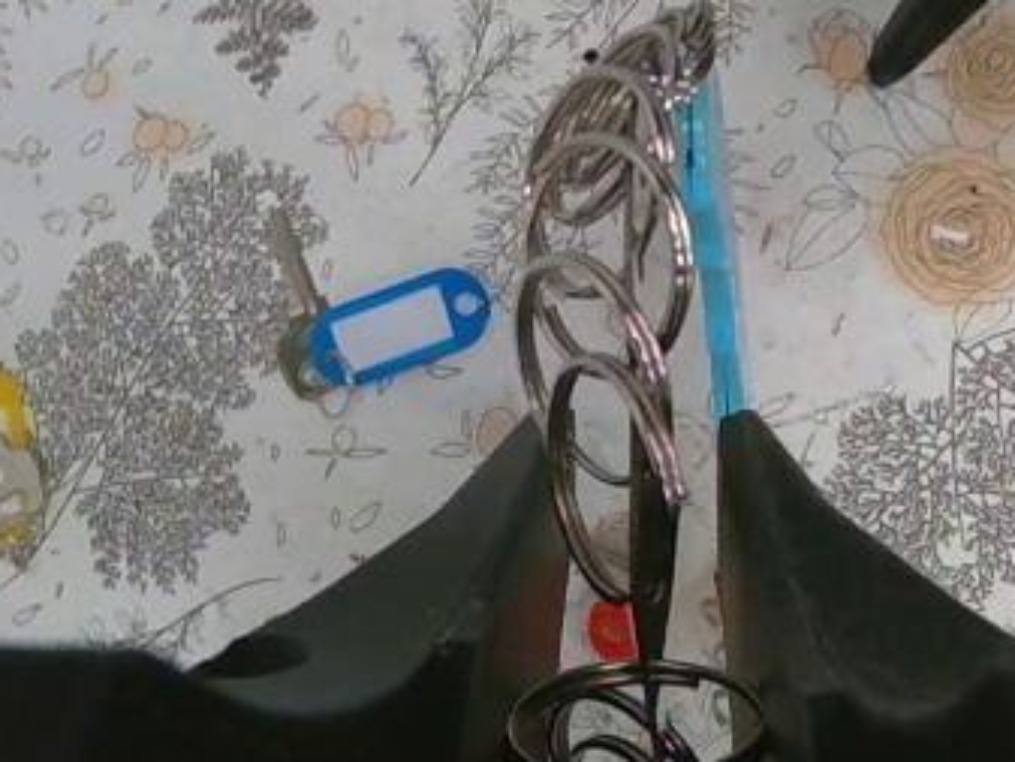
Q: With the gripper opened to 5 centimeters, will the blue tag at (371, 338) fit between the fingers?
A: Yep.
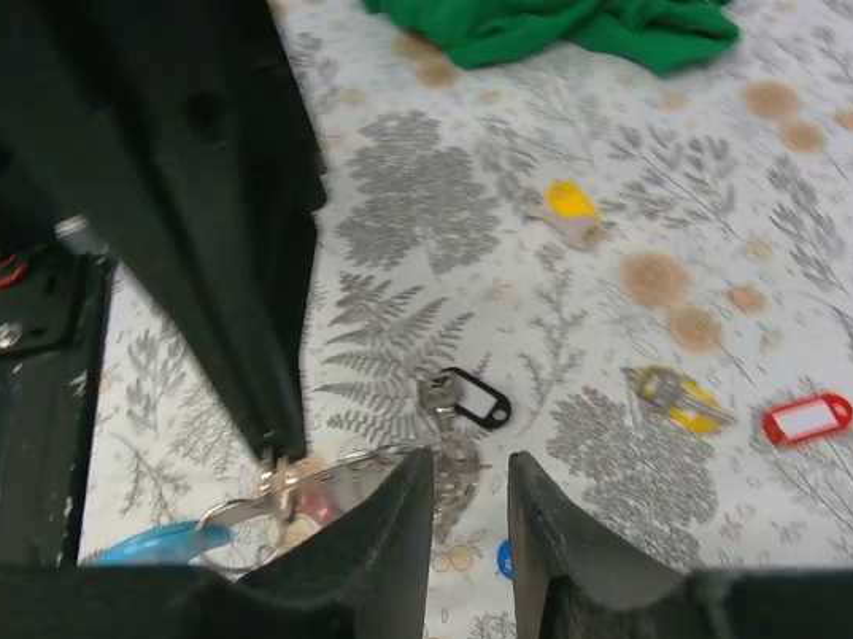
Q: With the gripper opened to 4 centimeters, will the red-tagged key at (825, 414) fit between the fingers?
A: Yep.
